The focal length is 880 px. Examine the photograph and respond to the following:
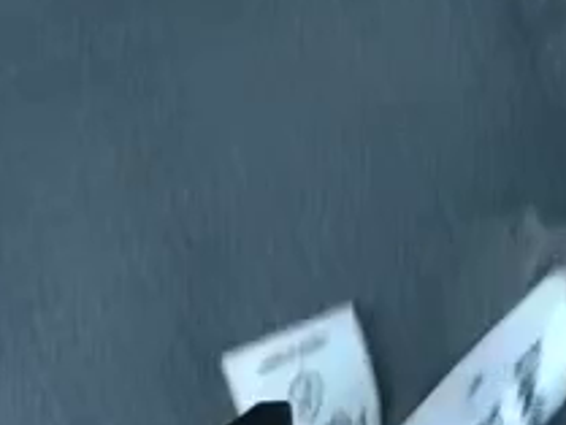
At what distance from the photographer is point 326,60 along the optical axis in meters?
0.167

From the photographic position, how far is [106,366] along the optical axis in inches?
6.54

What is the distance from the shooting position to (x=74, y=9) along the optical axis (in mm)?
174

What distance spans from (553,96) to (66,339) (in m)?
0.102

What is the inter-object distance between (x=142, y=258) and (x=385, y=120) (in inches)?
2.06

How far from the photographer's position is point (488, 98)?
16.2 centimetres

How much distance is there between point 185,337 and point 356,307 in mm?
32

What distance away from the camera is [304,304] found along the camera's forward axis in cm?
16.2

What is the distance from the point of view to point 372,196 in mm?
163

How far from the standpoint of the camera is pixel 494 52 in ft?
0.534

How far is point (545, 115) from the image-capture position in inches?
6.30

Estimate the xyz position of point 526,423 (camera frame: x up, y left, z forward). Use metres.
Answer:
(-0.037, -0.043, 0.150)

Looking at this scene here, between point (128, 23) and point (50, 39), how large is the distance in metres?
0.016

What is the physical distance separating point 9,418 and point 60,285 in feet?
0.089

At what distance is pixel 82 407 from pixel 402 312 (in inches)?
2.48

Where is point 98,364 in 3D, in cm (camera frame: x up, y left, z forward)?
(-2.9, 3.5, 16.6)

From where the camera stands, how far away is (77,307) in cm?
16.8

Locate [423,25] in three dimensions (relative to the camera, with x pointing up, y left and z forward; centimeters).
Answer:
(3.4, -2.6, 16.5)
